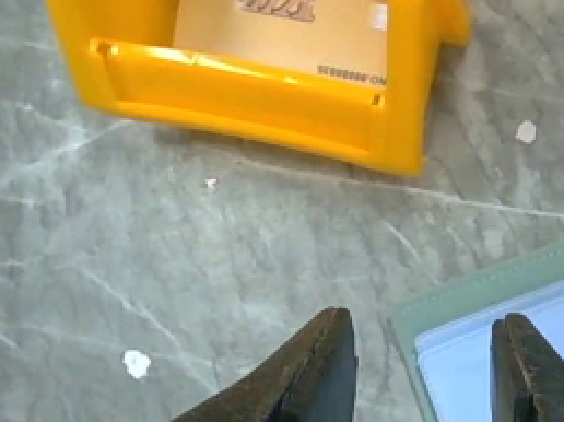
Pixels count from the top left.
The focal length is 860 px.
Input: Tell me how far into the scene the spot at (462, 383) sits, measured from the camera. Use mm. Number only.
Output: 276
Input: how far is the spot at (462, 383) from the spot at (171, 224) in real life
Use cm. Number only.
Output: 12.0
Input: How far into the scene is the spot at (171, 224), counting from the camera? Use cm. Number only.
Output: 32.3
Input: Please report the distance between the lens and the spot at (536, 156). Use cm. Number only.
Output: 28.3
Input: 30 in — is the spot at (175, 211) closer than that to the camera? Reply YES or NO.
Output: YES
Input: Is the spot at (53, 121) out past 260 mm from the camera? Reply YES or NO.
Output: YES
